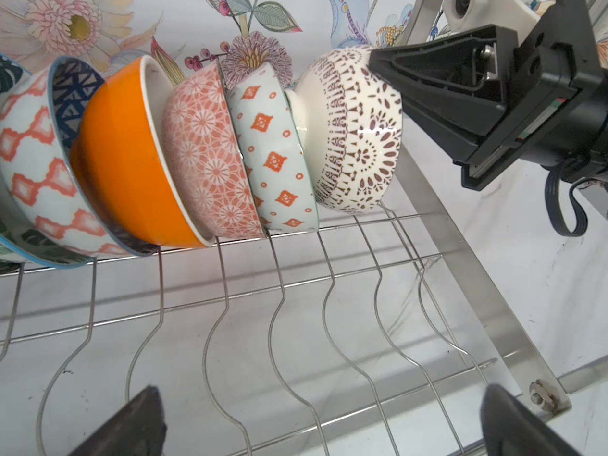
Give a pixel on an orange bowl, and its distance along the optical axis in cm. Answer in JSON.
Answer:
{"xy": [127, 161], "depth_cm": 17.1}

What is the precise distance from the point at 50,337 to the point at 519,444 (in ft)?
0.873

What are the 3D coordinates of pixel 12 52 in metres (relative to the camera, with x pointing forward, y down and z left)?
(0.329, -0.160, 0.281)

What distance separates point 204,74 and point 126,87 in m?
0.042

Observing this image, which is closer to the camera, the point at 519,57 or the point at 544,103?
the point at 544,103

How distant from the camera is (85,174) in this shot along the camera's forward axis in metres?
0.184

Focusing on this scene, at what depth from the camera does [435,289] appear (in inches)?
11.58

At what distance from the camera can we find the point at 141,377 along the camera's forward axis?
22.1 cm

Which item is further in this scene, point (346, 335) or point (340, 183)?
point (346, 335)

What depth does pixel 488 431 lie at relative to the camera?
9.0 centimetres

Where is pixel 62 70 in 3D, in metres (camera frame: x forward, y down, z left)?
(0.191, -0.083, 0.136)

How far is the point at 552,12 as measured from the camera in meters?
0.154

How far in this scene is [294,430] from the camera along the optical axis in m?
0.215

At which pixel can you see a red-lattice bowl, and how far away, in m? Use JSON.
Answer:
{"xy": [31, 166], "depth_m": 0.159}

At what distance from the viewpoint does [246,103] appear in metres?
0.195

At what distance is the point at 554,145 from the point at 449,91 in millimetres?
71

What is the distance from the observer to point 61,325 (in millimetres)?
231

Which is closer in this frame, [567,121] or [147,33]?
[567,121]

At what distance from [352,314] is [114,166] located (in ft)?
0.634

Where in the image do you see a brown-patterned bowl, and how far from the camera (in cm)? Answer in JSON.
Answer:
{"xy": [354, 131], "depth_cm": 18.7}
